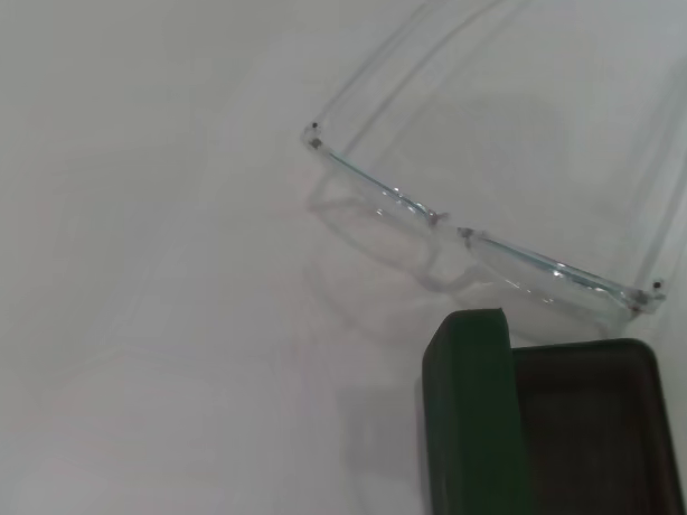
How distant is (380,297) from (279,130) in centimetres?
10.6

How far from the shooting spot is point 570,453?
240mm

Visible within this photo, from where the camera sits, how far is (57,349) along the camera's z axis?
341mm

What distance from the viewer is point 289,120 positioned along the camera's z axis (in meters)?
0.341

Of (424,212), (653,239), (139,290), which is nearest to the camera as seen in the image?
(653,239)

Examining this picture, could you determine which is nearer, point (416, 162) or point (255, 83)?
point (416, 162)

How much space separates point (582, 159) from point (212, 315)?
6.94 inches

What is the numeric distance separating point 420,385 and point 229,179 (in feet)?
0.469

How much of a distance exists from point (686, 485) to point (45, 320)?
11.65 inches

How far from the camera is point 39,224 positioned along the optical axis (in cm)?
37.4

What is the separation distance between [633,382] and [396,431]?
89 mm

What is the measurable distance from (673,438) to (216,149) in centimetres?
24.1

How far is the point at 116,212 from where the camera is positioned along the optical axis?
0.358 metres

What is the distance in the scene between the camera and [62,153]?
1.266 feet

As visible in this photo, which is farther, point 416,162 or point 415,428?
point 416,162

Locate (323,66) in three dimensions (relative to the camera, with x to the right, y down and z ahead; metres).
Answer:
(-0.010, -0.096, 0.345)

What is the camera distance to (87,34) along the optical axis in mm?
412

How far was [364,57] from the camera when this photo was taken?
33.9 cm

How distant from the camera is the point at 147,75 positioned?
38.4 centimetres

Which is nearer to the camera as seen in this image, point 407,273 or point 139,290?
point 407,273

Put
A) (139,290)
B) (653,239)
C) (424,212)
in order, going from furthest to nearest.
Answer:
(139,290), (424,212), (653,239)

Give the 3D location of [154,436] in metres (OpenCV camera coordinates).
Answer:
(-0.085, 0.080, 0.307)

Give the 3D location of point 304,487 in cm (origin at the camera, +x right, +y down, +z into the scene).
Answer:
(-1.6, 9.3, 27.6)
